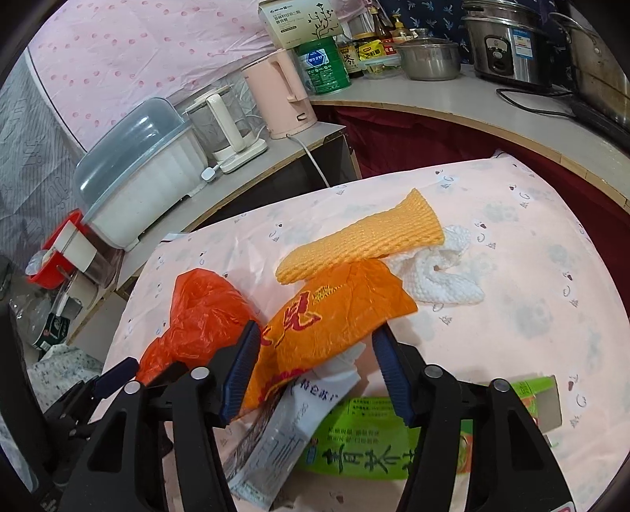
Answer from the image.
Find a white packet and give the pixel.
(284, 429)
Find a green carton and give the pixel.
(374, 445)
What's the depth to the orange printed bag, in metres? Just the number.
0.112
